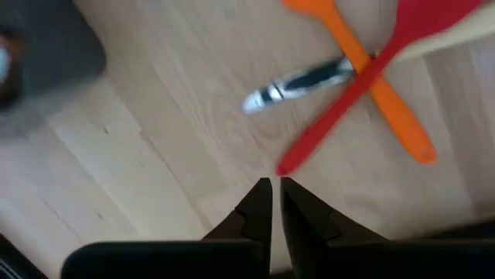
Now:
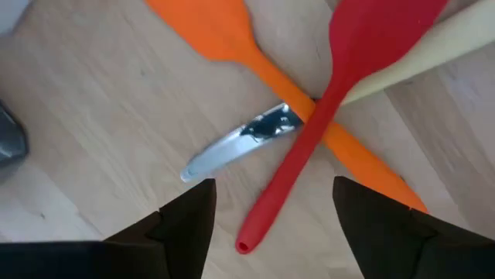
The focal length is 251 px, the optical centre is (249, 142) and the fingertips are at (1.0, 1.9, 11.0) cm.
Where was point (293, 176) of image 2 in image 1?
[338, 116]
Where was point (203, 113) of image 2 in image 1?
[271, 55]
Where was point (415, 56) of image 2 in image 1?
[456, 30]
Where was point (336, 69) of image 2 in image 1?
[395, 32]
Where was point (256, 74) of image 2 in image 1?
[327, 29]
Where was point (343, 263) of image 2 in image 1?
[358, 191]
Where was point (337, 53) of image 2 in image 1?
[399, 20]
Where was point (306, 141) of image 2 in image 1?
[355, 90]
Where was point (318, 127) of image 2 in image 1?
[368, 79]
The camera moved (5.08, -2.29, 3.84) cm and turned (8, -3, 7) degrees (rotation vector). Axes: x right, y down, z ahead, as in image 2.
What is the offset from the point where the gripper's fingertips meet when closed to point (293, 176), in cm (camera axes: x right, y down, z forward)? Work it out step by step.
Same point in image 1: (338, 116)
Lens distortion: small
Corrected for the turn = (338, 116) rotated by (-8, 3, -7) degrees = (351, 139)
Shift in x = 351 − 293 = 58 px
Pixels from centre = 351 − 249 = 102 px
Depth = (focal length × move right − pixels from centre × move ahead) ÷ shift = (251 × 5.08 − 102 × 3.84) ÷ 58 = (1275.08 − 391.68) ÷ 58 = 883.4 ÷ 58 = 15.2 cm
Right of the camera = (x − centre x) × depth ÷ focal length = (293 − 249) × 15.2 ÷ 251 = 2.7 cm
Down from the camera = (y − centre y) × depth ÷ focal length = (176 − 142) × 15.2 ÷ 251 = 2.1 cm
From the fingertips = (right, down, depth) − fingertips = (2.7, 2.1, 15.2) − (1.0, 1.9, 11.0) = (1.7, 0.2, 4.2) cm
Between the fingers? no
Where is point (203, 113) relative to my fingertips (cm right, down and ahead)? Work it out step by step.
Same point in image 1: (271, 55)
Lens distortion: small
Corrected for the turn = (271, 55) rotated by (-8, 3, -7) degrees = (275, 90)
Shift in x = 275 − 203 = 72 px
Pixels from centre = 275 − 249 = 26 px
Depth = (focal length × move right − pixels from centre × move ahead) ÷ shift = (251 × 5.08 − 26 × 3.84) ÷ 72 = (1275.08 − 99.84) ÷ 72 = 1175.24 ÷ 72 = 16.3 cm
Right of the camera = (x − centre x) × depth ÷ focal length = (203 − 249) × 16.3 ÷ 251 = -3.0 cm
Down from the camera = (y − centre y) × depth ÷ focal length = (113 − 142) × 16.3 ÷ 251 = -1.9 cm
From the fingertips = (right, down, depth) − fingertips = (-3.0, -1.9, 16.3) − (1.0, 1.9, 11.0) = (-4.0, -3.8, 5.3) cm
Between the fingers? no
